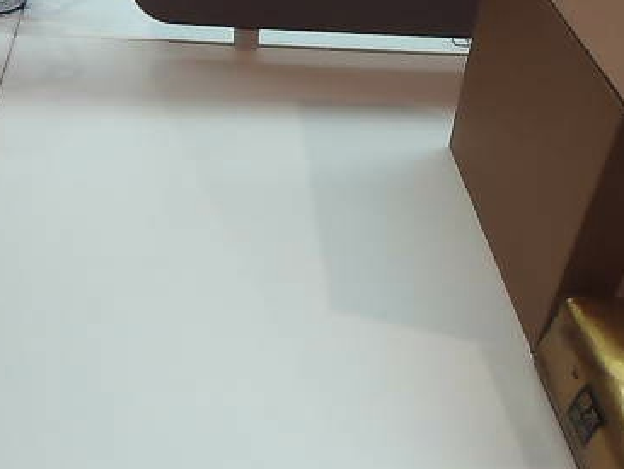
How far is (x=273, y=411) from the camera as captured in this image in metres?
0.425

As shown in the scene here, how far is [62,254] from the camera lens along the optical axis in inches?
20.04

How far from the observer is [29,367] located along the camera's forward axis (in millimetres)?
435

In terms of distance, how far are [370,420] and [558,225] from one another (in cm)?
15.4

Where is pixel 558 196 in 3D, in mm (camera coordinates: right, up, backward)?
(140, 21, -438)

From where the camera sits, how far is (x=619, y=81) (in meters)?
0.385

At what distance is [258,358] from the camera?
454 millimetres

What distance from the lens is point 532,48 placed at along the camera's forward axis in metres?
0.477

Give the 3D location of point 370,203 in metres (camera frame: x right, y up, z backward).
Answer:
(0.044, 0.023, -0.585)

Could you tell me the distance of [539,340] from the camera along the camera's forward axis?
0.466 meters

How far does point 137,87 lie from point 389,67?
0.787 ft

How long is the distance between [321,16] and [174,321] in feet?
1.214

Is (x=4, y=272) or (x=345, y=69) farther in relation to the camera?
(x=345, y=69)

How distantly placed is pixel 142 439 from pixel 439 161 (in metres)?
0.349

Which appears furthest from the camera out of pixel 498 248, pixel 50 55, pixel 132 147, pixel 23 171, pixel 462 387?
pixel 50 55

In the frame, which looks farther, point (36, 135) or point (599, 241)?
point (36, 135)

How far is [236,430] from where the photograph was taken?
1.353 feet

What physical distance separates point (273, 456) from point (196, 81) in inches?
15.78

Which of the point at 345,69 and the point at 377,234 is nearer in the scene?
the point at 377,234

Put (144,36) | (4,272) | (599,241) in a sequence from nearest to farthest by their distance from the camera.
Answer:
1. (599,241)
2. (4,272)
3. (144,36)

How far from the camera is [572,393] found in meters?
0.416

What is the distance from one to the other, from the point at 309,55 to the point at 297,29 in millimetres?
33

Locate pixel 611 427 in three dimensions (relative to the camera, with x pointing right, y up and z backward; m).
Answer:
(0.150, -0.096, -0.376)
